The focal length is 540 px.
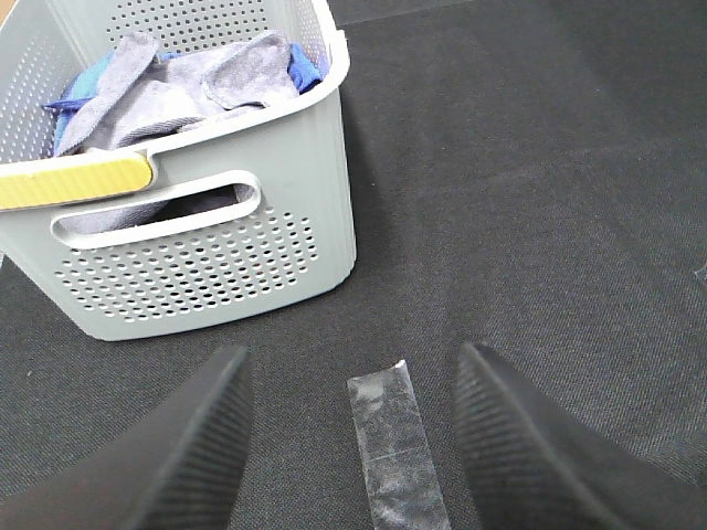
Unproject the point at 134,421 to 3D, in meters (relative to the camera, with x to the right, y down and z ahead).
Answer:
(-0.155, 0.129, 0.392)

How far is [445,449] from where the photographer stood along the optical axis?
0.356 m

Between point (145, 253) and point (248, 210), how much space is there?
2.83 inches

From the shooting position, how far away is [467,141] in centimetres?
55.0

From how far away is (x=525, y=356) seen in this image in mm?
392

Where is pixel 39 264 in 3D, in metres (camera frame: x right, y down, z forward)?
(-0.193, 0.015, 0.340)

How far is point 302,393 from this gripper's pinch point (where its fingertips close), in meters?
0.284

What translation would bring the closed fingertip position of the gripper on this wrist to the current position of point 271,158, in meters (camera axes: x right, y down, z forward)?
(-0.046, -0.079, 0.190)

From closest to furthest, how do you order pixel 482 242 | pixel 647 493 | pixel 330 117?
pixel 647 493 < pixel 330 117 < pixel 482 242

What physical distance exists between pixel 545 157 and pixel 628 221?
0.329ft

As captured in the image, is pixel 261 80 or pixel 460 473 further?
pixel 261 80

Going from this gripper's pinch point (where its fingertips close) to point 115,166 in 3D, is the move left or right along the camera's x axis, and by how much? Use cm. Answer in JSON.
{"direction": "left", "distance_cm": 11.8}

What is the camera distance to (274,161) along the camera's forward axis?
31.5cm

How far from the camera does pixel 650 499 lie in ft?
0.212

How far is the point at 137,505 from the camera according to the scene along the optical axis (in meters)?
0.063

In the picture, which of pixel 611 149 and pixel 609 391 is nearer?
pixel 609 391

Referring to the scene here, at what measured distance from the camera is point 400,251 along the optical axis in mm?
467

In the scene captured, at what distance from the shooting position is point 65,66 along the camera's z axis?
0.548 metres

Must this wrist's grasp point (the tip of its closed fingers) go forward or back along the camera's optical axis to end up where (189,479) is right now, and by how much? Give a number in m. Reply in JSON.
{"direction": "back", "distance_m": 0.043}

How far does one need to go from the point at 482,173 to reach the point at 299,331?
0.761 feet

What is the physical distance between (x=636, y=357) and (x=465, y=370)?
32.7 cm

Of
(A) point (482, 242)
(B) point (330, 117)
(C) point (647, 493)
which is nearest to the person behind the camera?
(C) point (647, 493)

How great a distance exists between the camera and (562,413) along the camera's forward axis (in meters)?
0.089

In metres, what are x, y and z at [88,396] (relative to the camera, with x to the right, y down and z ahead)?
(-0.194, 0.116, 0.407)

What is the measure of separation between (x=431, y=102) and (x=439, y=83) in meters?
0.036

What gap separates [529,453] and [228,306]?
35.4cm

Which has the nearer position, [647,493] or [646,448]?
[647,493]
